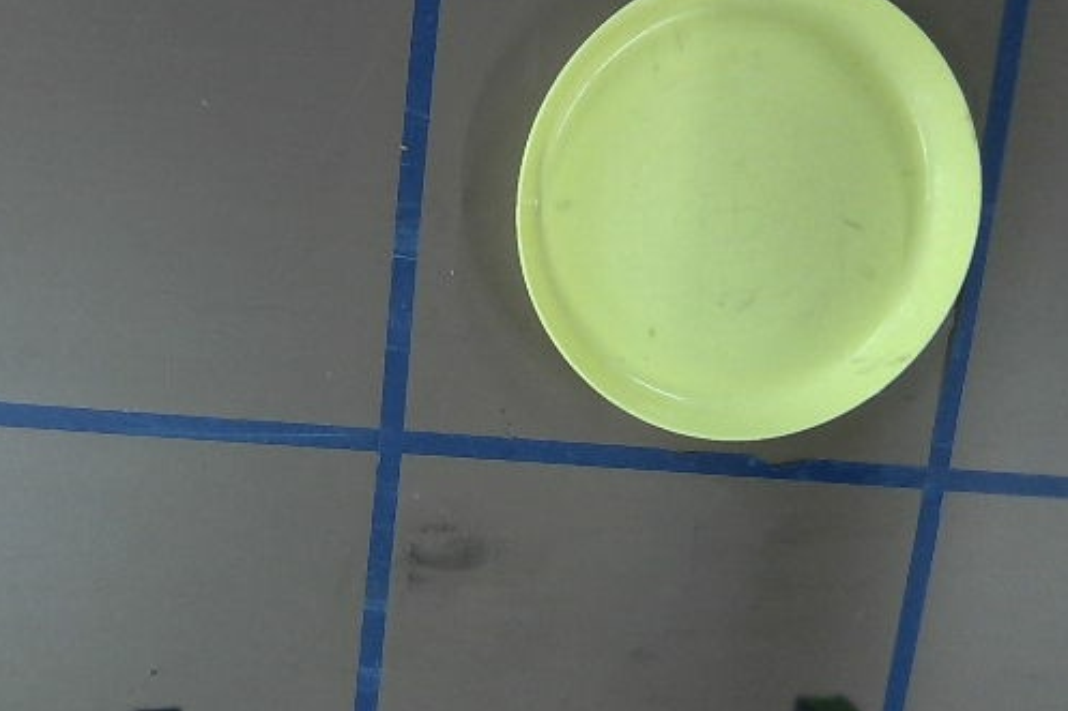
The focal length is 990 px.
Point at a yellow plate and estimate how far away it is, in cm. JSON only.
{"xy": [746, 200], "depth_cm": 39.8}
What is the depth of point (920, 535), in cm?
43.2
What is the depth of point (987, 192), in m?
0.406
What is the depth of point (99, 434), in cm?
40.5
